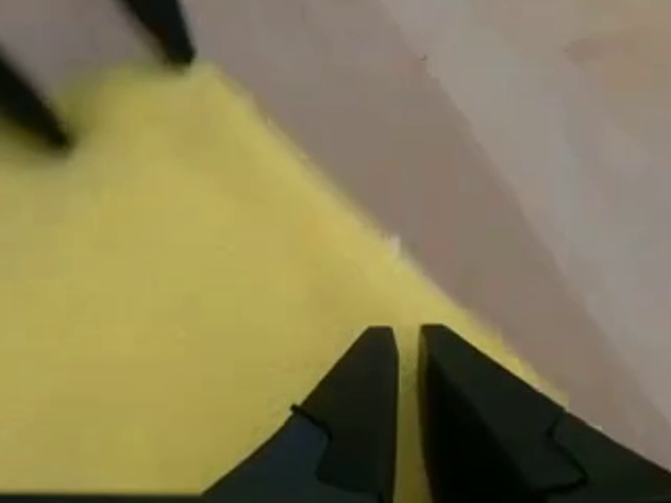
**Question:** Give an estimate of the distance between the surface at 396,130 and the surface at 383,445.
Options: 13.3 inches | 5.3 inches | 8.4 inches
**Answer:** 5.3 inches

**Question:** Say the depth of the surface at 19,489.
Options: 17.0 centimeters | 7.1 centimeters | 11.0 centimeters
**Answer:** 11.0 centimeters

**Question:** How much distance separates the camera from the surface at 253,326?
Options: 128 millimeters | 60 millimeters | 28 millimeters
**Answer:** 128 millimeters

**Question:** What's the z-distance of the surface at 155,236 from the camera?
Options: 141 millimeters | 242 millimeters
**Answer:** 141 millimeters

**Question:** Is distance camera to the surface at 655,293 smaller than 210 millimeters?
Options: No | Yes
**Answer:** Yes

